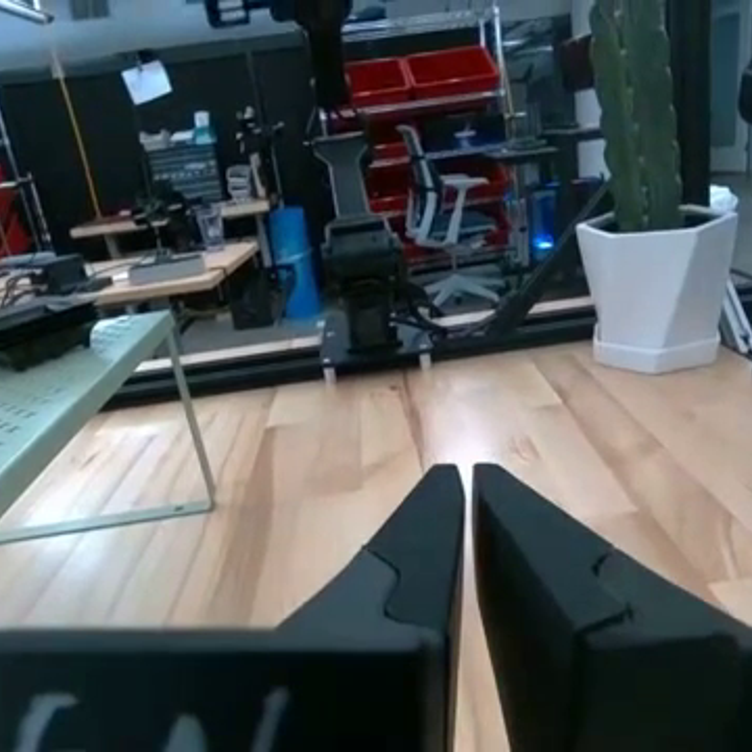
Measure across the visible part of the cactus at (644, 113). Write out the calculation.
True size ≈ 6.1 cm
Opposite edges: (603, 117), (674, 111)
Size in pixels = √((674 − 603)² + (117 − 111)²) = 71 px
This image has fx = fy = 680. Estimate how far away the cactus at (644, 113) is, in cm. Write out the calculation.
Depth = focal length × true size / size in pixels = 680 × 6.1 / 71 = 58.4 cm
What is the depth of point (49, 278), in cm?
196.0
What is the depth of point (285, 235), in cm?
386.4
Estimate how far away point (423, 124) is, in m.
4.183
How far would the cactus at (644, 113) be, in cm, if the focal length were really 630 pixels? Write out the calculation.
Depth = focal length × true size / size in pixels = 630 × 6.1 / 71 = 54.1 cm
